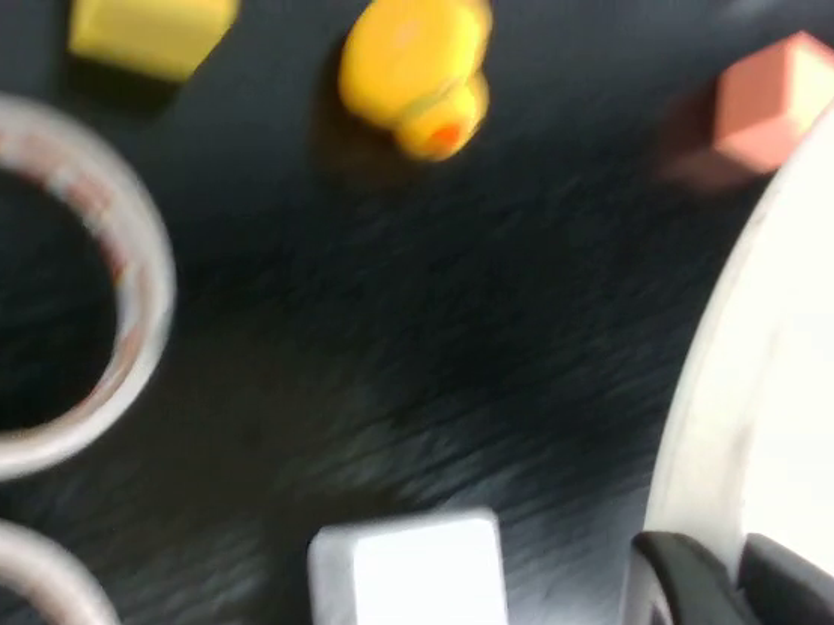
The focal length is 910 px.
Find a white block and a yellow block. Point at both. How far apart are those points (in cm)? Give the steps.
White block: at (405, 604), depth ≈ 27.8 cm
Yellow block: at (151, 29), depth ≈ 27.5 cm
Offset in the image plane ≈ 19.0 cm
Depth offset = 27.8 − 27.5 = 0.3 cm
Total distance = √(offset in the image plane² + depth offset²) = √(19.0² + 0.3²) = 19.0 cm
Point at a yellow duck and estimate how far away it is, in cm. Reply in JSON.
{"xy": [414, 68], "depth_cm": 30.5}
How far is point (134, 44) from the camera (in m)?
0.28
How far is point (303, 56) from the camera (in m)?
0.33
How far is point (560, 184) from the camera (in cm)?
38.2
